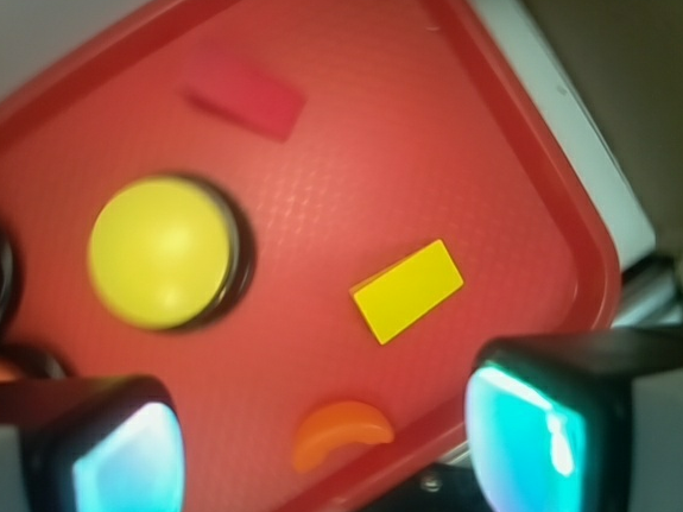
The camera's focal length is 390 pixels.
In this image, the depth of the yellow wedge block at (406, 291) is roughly 22.3 cm.
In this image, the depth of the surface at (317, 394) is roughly 22.9 cm.
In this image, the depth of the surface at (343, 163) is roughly 23.3 cm.
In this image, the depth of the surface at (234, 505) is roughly 22.4 cm.
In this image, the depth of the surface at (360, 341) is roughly 23.3 cm.
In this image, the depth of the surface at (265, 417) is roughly 22.6 cm.
